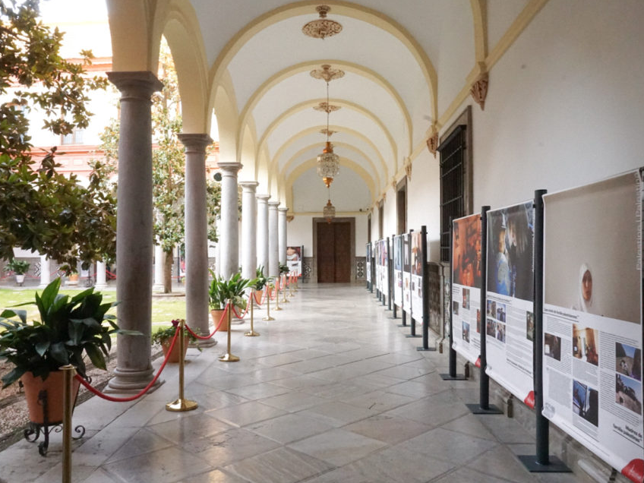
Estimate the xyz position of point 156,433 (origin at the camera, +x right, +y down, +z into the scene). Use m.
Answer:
(-1.33, 1.53, 4.15)

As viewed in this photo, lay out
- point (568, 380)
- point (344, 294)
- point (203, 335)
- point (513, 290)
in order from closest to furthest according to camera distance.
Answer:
point (568, 380) < point (513, 290) < point (203, 335) < point (344, 294)

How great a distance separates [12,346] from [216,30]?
5.97 m

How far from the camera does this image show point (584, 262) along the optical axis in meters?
2.73

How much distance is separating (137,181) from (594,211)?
4.35 m

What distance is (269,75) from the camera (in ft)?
37.4

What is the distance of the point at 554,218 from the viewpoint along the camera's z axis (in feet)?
10.2

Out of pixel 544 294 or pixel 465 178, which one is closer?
pixel 544 294

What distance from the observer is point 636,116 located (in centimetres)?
284

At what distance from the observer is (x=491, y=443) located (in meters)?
3.87

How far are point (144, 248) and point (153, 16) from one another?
8.11ft

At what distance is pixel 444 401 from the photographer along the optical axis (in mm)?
5019

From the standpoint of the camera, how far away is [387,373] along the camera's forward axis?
624 cm

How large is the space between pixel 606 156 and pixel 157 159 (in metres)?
14.9

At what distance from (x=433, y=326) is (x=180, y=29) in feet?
19.4

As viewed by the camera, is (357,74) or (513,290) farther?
(357,74)

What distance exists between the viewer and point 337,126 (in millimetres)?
17839

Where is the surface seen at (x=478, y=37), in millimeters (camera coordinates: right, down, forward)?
(1764, -2292, 5826)

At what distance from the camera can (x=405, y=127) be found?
487 inches

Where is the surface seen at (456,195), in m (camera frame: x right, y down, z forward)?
(1.91, -0.65, 7.32)

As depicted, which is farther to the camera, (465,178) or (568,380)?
(465,178)

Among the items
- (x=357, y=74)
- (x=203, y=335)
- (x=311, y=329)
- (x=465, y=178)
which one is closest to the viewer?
(x=465, y=178)

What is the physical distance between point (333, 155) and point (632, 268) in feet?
41.9
